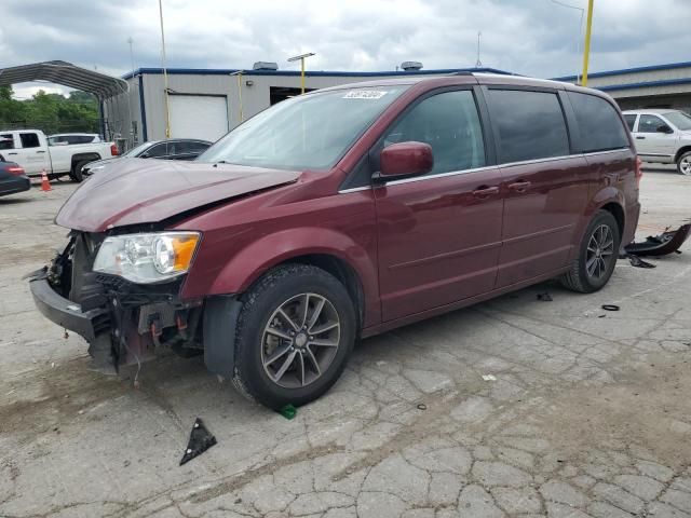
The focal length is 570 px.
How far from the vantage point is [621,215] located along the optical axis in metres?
5.45

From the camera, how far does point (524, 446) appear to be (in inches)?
110

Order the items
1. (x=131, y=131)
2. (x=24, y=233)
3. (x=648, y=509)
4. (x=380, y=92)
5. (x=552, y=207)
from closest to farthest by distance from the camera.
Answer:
(x=648, y=509) < (x=380, y=92) < (x=552, y=207) < (x=24, y=233) < (x=131, y=131)

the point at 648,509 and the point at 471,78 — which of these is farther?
the point at 471,78

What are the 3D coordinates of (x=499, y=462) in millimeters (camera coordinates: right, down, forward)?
(720, 952, 2664)

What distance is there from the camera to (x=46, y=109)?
5319 cm

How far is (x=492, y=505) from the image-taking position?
2363 mm

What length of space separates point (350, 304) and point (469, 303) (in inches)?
46.6

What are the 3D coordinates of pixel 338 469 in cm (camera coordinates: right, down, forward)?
(-3, 97, 263)

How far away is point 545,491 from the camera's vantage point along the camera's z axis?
245 centimetres

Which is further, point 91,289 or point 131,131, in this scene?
point 131,131

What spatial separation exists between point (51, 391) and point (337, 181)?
85.5 inches

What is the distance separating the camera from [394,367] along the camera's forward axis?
3.73 meters

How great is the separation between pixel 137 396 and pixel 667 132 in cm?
1825

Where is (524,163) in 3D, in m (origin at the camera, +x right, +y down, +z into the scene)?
(1.33, -0.71, 4.24)

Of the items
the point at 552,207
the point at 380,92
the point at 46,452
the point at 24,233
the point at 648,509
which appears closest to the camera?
the point at 648,509

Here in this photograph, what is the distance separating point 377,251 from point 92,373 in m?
2.04

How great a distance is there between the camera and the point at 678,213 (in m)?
10.3

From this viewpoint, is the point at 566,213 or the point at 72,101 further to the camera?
the point at 72,101

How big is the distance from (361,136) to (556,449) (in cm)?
199

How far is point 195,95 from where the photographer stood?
25297 millimetres

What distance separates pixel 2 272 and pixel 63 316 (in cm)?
463

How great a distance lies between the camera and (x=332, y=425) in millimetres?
3010
